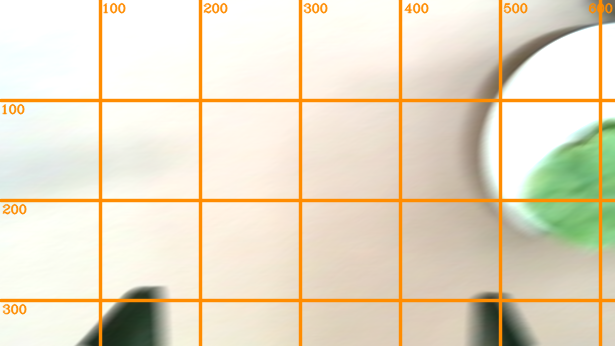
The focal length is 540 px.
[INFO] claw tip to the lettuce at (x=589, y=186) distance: 39.9 cm
